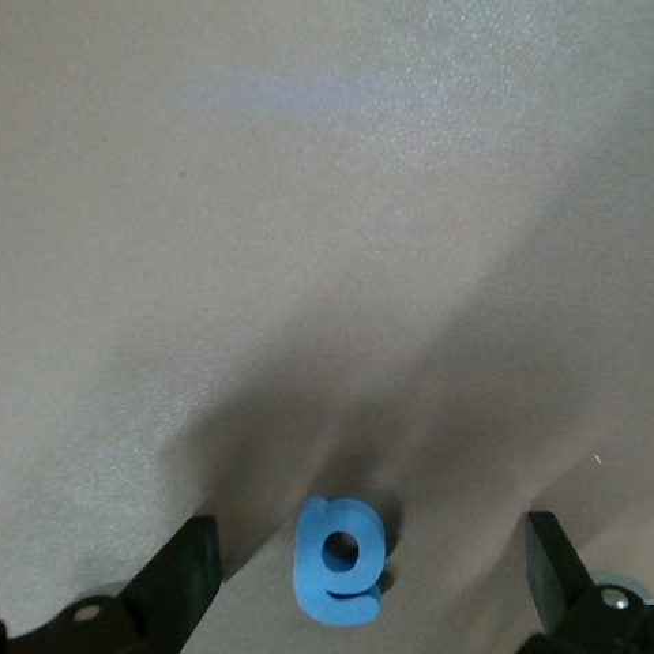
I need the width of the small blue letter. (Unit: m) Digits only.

0.024

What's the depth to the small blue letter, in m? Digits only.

0.140

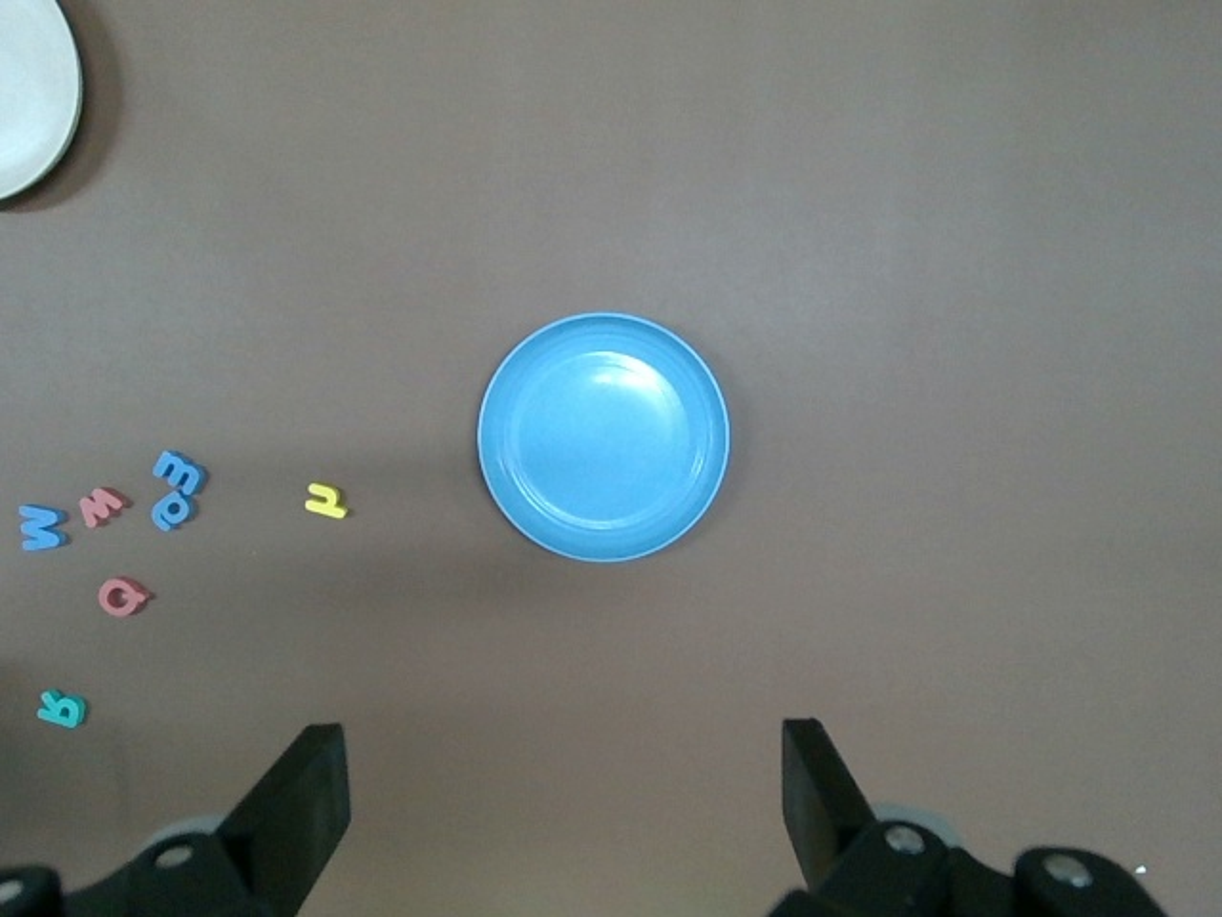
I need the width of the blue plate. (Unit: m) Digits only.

0.198

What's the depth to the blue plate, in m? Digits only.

0.600

